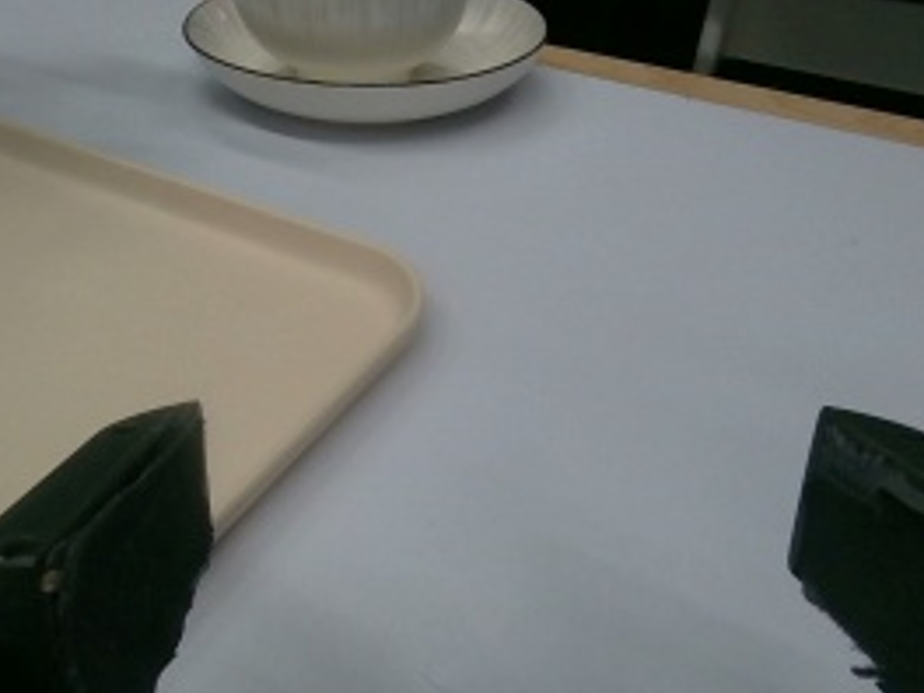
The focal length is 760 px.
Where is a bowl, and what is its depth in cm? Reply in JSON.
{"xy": [351, 36], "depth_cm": 32.3}
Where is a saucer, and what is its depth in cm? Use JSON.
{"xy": [404, 99], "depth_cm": 32.8}
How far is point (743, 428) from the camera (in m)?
0.218
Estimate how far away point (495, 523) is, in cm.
19.1
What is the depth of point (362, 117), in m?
0.337
